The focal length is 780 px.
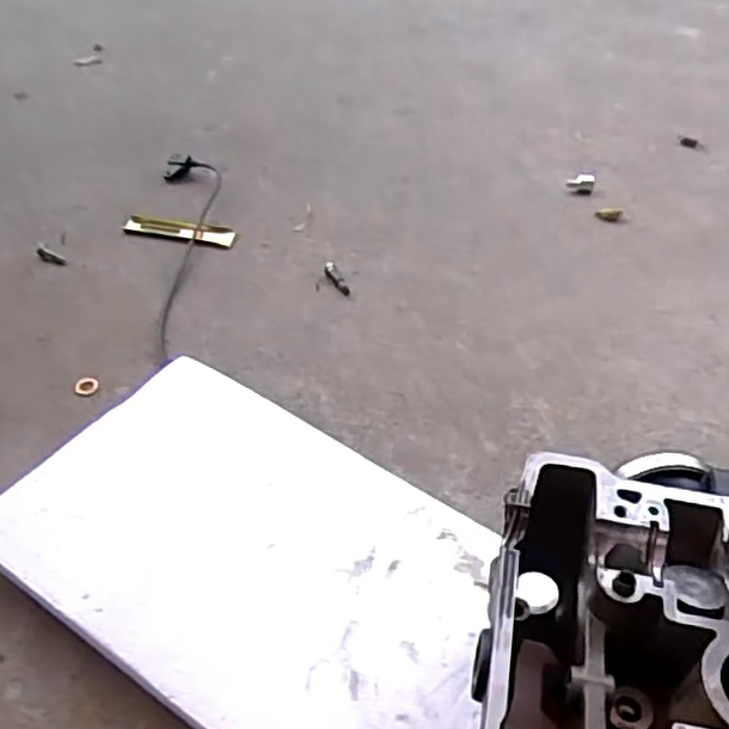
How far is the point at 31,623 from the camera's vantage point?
395mm

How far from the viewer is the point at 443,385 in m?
0.537

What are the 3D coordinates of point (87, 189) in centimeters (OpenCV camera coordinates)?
(-24.0, -15.2, 67.7)

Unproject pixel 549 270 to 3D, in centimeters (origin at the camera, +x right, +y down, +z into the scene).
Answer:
(15.3, -7.8, 64.7)

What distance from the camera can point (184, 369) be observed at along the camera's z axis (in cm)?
49.1

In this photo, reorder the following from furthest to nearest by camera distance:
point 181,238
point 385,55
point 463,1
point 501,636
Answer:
point 463,1
point 385,55
point 181,238
point 501,636

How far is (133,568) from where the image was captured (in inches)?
15.70

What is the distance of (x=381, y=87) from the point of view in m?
0.862

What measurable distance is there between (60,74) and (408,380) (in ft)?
1.808

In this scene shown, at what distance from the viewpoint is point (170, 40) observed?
2.897 ft

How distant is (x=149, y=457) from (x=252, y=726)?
162 millimetres

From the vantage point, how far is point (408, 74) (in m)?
0.889

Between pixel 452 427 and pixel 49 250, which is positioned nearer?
pixel 452 427

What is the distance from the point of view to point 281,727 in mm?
351

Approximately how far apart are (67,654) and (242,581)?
0.297 feet

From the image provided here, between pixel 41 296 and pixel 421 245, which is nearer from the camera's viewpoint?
pixel 41 296

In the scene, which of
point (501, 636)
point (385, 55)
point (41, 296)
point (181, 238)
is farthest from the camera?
point (385, 55)

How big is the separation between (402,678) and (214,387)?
0.686ft

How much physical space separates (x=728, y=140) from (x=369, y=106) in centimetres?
37.5

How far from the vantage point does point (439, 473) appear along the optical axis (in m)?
0.483

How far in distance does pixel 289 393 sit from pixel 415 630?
7.50 inches

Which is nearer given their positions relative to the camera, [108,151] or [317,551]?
[317,551]

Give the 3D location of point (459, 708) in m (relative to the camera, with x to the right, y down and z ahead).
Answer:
(0.044, 0.160, 0.364)
